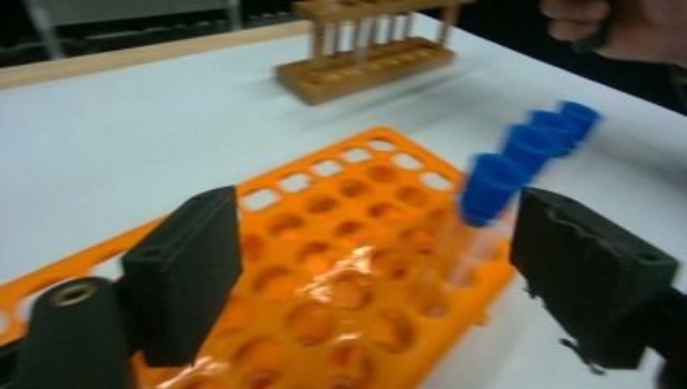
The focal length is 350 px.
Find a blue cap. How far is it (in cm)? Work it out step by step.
Pixel: (499, 177)
Endpoints: (462, 213), (510, 161)
Apparent size = sqrt((510 - 462)^2 + (213 - 161)^2) = 71 px
Actual size ≈ 2.1 cm
Depth = focal length * actual size / apparent size = 350 * 2.1 / 71 = 10.4 cm
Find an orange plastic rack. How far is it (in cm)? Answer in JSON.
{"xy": [328, 324], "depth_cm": 13.6}
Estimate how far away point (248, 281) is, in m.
0.143
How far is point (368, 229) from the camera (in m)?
0.172
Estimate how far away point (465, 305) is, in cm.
14.8
